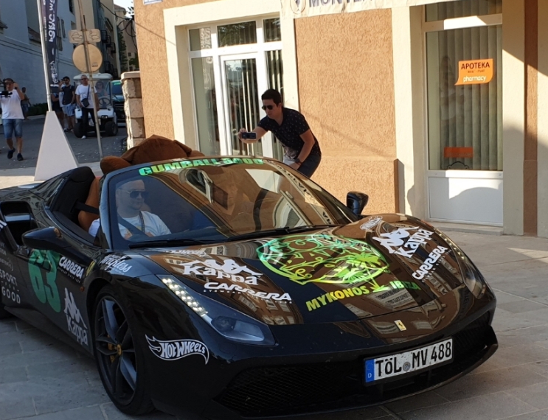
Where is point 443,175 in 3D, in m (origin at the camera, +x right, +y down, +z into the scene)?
(1.95, -0.40, 9.78)

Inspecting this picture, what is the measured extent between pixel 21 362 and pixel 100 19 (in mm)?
70579

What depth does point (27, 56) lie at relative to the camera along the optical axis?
48.4m

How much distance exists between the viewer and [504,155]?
897 cm

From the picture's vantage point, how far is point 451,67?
9.62 m

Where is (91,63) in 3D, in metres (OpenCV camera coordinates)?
(-3.01, -2.41, 14.69)

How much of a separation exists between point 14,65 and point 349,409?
4441 cm

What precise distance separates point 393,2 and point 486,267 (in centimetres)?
265

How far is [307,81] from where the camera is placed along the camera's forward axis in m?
11.0

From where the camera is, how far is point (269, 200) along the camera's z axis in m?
5.16

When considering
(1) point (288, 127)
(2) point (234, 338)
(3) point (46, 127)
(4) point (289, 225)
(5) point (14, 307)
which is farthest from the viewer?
(3) point (46, 127)

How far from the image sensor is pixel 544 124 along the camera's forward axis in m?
8.56

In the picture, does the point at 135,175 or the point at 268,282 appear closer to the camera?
the point at 268,282

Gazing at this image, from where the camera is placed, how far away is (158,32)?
46.0ft

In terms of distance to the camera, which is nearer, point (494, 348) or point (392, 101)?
point (494, 348)

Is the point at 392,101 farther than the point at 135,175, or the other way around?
the point at 392,101

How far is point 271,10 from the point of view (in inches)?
464

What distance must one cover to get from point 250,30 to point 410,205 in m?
4.13

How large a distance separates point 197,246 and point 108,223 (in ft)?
1.95

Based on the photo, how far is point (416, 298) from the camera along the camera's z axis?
4.12m

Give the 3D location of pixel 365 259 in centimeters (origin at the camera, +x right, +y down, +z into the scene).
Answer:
(47, 25, 438)

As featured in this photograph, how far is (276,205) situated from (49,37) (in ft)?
47.6

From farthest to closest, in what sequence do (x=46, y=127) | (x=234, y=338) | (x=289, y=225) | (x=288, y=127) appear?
(x=46, y=127) → (x=288, y=127) → (x=289, y=225) → (x=234, y=338)
